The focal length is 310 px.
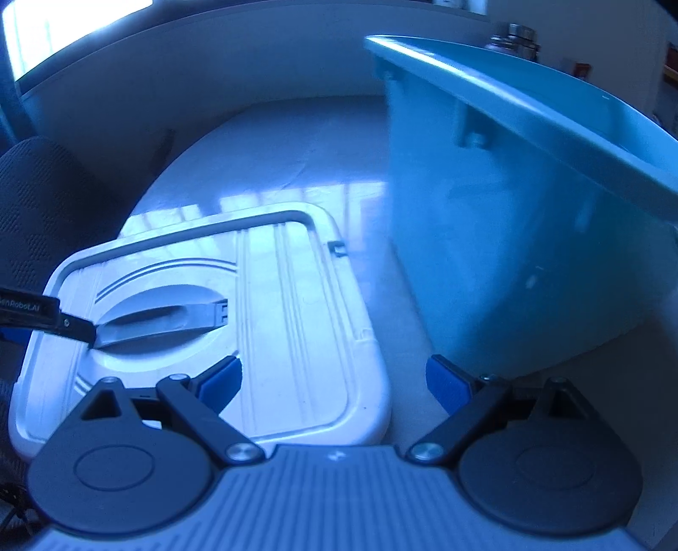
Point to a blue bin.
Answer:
[529, 237]

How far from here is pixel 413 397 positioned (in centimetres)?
18.8

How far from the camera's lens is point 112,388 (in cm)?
7.2

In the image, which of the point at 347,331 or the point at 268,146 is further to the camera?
the point at 268,146

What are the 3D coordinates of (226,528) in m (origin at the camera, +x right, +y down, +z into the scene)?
(-0.017, 0.037, 0.036)

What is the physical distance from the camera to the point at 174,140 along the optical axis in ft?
2.001

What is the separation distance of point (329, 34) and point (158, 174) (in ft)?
1.692

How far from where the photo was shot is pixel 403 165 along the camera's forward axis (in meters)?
0.200

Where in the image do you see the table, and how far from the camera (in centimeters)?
(263, 140), 44.3 centimeters

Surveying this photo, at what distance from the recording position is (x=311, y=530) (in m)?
0.037

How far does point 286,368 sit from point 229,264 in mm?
106

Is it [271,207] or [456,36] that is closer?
[271,207]

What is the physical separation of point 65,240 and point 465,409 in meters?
0.715

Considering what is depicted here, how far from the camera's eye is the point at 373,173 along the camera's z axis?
0.367m

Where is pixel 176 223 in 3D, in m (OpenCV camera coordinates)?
(-0.173, -0.069, 0.310)

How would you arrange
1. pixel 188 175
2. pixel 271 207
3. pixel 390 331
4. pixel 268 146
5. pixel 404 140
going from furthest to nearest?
pixel 268 146 → pixel 188 175 → pixel 271 207 → pixel 390 331 → pixel 404 140

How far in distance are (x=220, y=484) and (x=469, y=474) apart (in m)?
0.045

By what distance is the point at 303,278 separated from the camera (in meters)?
0.237

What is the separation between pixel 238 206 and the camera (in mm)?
325
